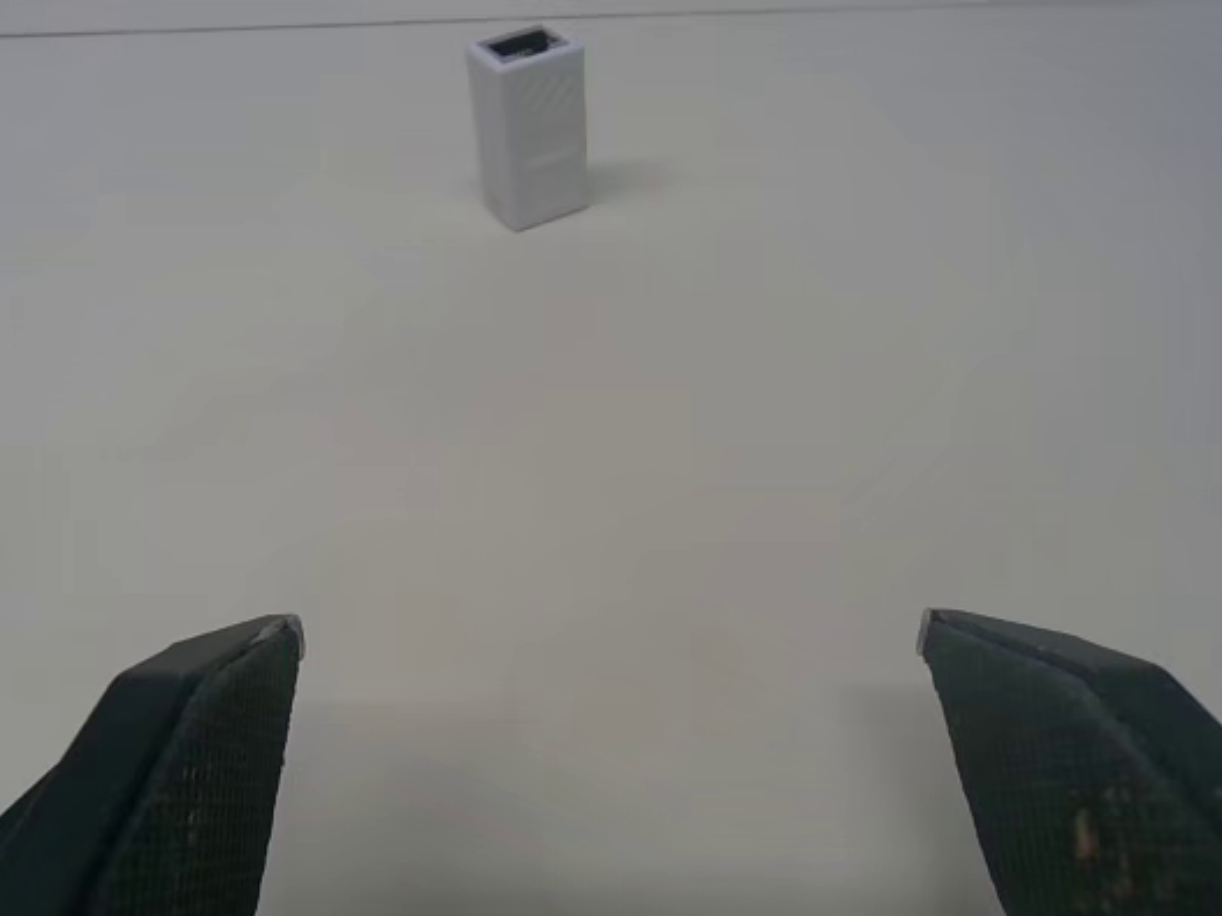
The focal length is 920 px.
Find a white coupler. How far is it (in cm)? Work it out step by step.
Pixel: (527, 124)
Opposite edges: (476, 134), (584, 122)
Apparent size = √((584 − 476)² + (134 − 122)²) = 109 px
Physical size ≈ 2.5 cm
Depth = focal length × physical size / apparent size = 920 × 2.5 / 109 = 21.1 cm
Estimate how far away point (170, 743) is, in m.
0.068
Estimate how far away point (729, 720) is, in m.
0.116
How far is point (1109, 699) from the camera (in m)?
0.070
